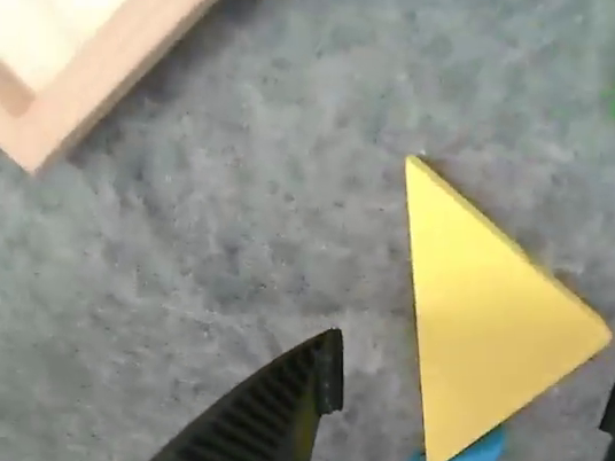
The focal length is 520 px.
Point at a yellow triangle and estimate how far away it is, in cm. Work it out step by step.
Position in the image: (482, 322)
Endpoints: (415, 313), (582, 300)
Size in pixels = sqrt((582 - 415)**2 + (313 - 300)**2) = 168 px
True size ~ 4.5 cm
Depth = focal length * true size / size in pixels = 520 * 4.5 / 168 = 13.9 cm
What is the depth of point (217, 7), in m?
0.119
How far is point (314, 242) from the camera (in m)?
0.145
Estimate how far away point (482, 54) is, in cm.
12.0
